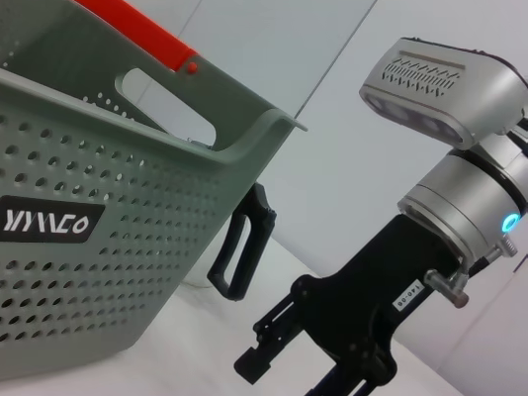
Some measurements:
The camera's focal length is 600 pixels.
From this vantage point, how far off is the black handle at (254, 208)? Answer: 21.5 in.
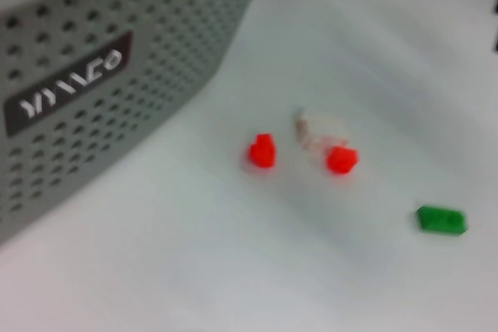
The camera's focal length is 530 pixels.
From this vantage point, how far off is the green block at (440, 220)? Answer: 13.8 in.
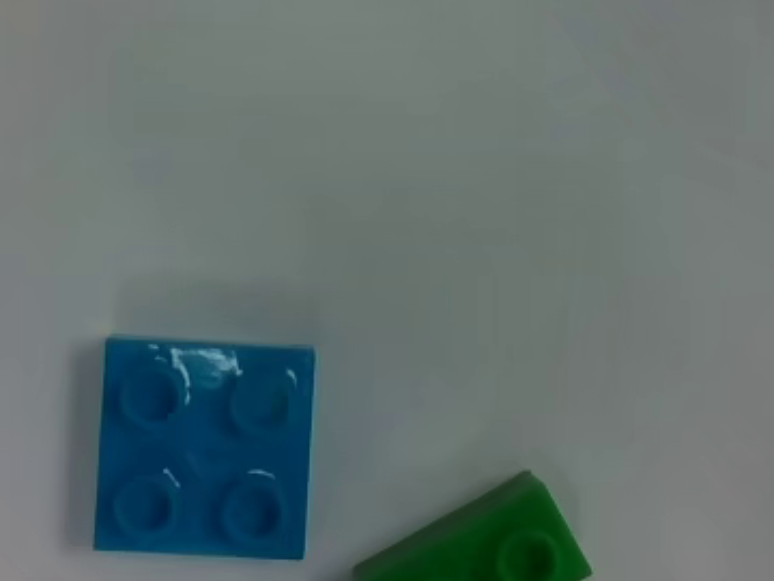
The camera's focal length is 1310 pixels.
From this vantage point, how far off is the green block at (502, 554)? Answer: 7.5 in.
